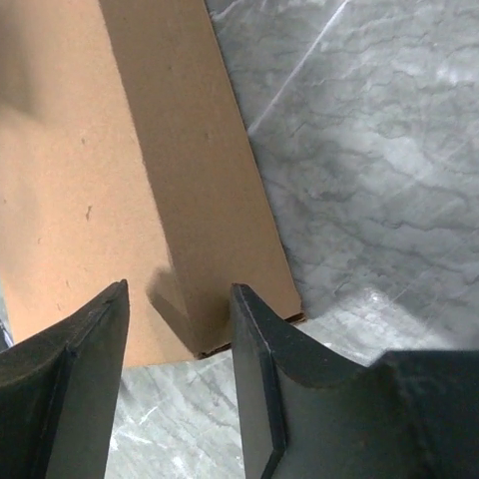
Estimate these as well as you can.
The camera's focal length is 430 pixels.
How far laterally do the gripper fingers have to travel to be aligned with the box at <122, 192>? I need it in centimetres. 2.2 cm to the left
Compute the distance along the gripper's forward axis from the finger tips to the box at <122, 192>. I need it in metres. 0.034 m
